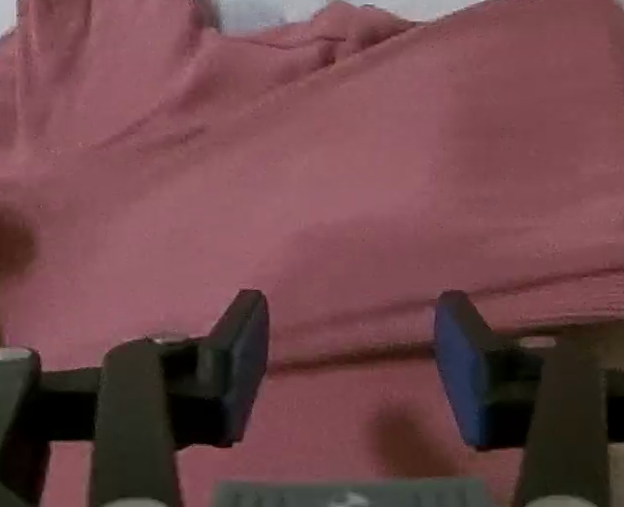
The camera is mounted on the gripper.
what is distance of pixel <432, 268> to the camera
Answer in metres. That's 0.196 metres.
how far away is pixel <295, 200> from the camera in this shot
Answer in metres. The camera is 0.240 metres from pixel <295, 200>.
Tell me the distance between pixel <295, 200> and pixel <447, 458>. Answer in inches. Somewhere around 4.2 inches.
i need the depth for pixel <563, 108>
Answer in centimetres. Depth: 20.8 centimetres.
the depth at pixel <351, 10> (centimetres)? Depth: 27.5 centimetres.
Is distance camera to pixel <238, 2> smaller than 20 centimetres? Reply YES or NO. NO
